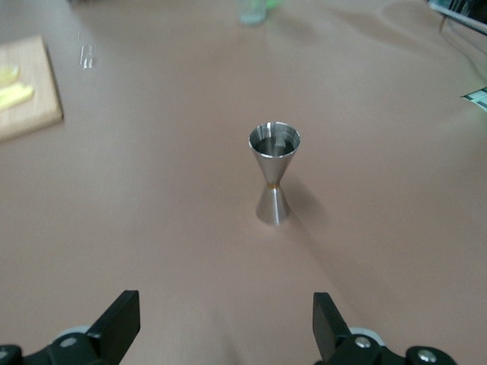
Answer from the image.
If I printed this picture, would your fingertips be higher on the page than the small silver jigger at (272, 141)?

no

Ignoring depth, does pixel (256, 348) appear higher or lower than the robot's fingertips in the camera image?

lower

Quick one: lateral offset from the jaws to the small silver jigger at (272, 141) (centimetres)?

3.7 cm to the right

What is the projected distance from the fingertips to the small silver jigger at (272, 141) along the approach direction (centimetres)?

14.3 cm

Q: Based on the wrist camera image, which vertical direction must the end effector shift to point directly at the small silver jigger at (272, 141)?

up

